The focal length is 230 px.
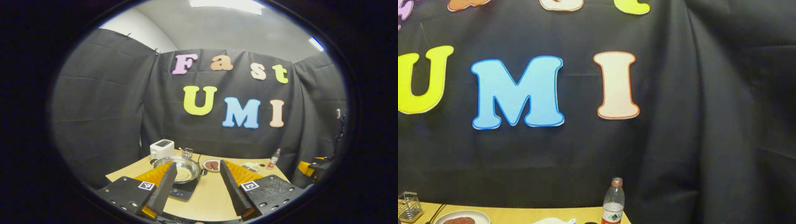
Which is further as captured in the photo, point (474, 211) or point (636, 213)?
point (636, 213)

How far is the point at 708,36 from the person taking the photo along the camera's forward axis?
0.802 metres

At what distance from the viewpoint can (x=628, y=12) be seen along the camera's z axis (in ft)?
2.849

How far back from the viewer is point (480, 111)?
0.749m

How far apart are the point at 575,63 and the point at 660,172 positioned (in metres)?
0.584

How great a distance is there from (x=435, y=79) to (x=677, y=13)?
1.055 m

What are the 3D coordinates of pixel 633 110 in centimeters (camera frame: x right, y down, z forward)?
(14.5, -0.9, 86.1)

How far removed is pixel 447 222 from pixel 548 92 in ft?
2.131

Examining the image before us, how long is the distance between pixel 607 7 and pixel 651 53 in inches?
11.12

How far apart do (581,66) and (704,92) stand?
1.615 ft

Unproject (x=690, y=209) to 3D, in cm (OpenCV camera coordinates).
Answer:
(41.8, 44.1, 79.9)

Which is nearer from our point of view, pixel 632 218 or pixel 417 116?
pixel 417 116

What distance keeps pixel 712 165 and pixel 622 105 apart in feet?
1.407

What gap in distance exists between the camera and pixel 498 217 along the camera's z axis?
0.658 m

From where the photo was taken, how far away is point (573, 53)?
0.821 metres

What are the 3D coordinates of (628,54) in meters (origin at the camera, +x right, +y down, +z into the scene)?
(0.129, -0.263, 0.857)

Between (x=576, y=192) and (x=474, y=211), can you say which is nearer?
(x=474, y=211)

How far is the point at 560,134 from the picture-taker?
812 mm

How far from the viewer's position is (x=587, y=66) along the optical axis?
831 mm

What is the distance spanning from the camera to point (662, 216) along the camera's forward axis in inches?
32.67

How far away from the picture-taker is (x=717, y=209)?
662 mm
